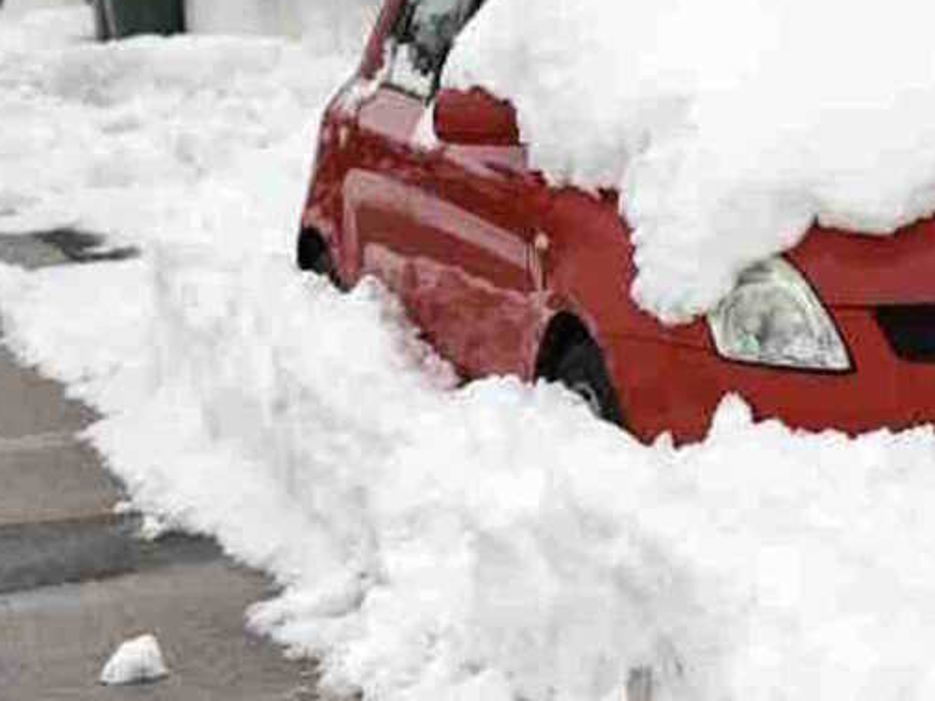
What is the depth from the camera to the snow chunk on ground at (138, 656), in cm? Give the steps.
Edges: (99, 671), (170, 671)
Actual span across the view ≈ 13.6 cm
Apparent span = 170 - 99 = 71 px
Focal length ≈ 3120 px
Distance from the camera = focal length × actual span / apparent span = 3120 × 13.6 / 71 = 597.6 cm
